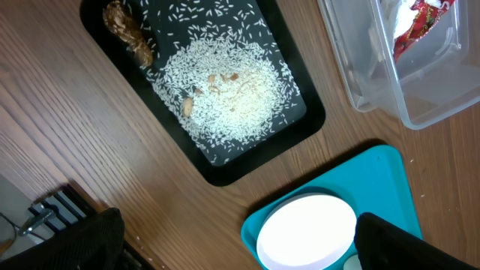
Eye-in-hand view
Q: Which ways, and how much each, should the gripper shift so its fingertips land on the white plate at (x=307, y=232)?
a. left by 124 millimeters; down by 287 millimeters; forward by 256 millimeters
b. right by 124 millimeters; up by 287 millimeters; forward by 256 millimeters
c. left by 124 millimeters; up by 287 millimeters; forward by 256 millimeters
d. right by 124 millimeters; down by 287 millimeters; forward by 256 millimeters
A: d
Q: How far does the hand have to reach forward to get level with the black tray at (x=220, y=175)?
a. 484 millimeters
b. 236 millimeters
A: b
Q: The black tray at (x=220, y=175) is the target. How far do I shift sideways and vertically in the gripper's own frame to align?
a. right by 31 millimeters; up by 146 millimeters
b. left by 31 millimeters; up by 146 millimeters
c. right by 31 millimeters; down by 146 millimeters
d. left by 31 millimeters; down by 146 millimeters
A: d
